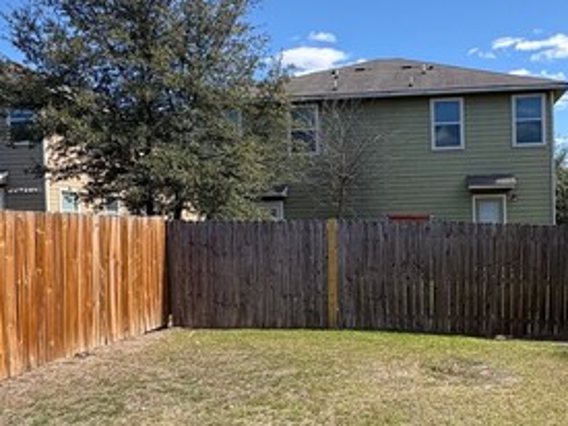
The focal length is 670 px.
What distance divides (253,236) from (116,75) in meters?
5.69

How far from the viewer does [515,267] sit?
397 inches

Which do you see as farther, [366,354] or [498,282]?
[498,282]

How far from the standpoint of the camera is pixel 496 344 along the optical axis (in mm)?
9087

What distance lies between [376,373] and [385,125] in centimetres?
1175

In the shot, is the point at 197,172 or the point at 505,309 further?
the point at 197,172

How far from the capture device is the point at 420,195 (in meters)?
17.6

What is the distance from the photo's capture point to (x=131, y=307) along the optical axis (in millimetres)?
10261

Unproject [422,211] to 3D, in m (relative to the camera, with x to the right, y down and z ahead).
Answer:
(3.78, -0.03, 17.61)

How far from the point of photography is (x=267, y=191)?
52.6ft

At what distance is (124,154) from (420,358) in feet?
29.3

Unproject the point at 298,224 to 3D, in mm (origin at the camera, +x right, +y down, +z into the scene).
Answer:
(299, 201, 11209)

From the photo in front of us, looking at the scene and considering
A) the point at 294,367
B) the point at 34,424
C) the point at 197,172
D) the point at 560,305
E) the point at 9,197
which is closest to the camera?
the point at 34,424

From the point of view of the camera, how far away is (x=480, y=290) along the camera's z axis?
10260 mm

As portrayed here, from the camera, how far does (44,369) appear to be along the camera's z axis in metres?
7.84

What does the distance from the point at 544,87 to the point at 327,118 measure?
18.7 ft

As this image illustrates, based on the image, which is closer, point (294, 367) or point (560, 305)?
point (294, 367)

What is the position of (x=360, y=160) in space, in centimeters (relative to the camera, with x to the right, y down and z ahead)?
(210, -138, 1765)

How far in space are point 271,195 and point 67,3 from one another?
246 inches

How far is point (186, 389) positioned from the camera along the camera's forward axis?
261 inches

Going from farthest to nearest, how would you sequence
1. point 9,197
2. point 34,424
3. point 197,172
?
point 9,197 → point 197,172 → point 34,424

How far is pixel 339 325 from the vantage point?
10939 millimetres

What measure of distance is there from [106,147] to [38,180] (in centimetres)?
595
